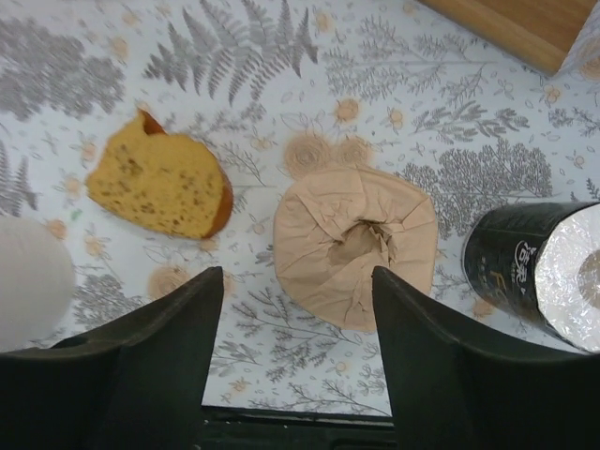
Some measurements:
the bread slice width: 4.6 in
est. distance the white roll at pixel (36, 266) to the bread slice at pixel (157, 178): 5.8 in
